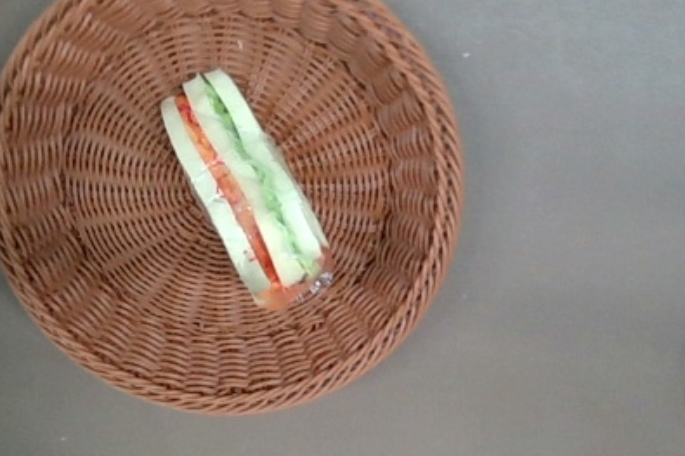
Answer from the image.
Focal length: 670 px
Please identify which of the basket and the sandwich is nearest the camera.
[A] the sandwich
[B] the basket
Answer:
A
